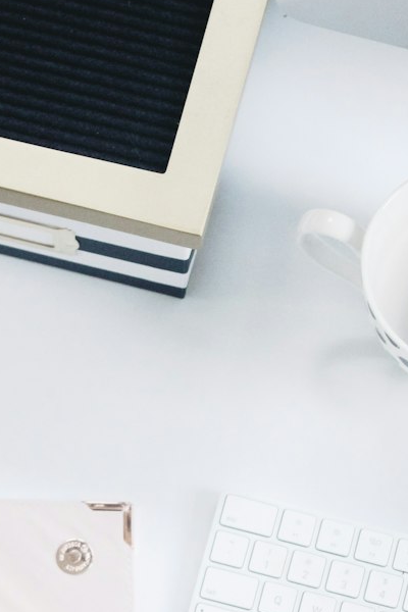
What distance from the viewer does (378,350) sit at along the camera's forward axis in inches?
27.1

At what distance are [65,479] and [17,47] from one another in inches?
8.1

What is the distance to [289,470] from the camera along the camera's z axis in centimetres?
66

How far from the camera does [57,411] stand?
67 cm

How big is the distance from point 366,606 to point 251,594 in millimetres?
55

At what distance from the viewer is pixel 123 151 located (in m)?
0.61

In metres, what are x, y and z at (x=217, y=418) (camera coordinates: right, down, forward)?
(0.01, 0.06, 0.67)

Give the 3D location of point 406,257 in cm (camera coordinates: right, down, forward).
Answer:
(10, -2, 65)

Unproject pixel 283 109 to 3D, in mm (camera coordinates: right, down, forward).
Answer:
(43, -106, 730)

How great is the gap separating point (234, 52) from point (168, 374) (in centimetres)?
17

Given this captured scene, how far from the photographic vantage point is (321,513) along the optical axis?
652mm

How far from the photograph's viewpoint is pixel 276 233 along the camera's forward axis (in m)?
0.71

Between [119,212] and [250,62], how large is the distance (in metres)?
0.11

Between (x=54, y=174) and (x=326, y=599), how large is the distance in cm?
23

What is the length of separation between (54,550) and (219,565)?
0.08m

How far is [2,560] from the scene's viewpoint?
64 cm

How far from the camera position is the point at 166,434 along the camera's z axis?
67cm

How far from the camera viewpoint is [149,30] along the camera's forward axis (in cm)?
62
